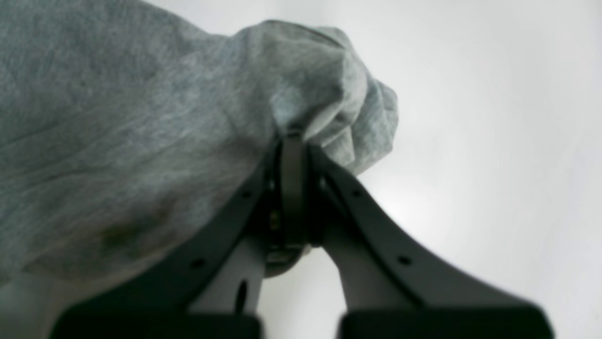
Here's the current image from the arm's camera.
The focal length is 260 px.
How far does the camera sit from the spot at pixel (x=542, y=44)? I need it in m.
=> 0.24 m
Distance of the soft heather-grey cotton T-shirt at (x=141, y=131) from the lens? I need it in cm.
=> 13 cm
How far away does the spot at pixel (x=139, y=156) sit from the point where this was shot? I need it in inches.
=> 5 in
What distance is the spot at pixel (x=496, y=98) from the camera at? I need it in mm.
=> 230 mm
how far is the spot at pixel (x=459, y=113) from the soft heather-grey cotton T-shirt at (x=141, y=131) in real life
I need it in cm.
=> 24 cm
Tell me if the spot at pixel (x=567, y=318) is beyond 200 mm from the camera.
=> yes
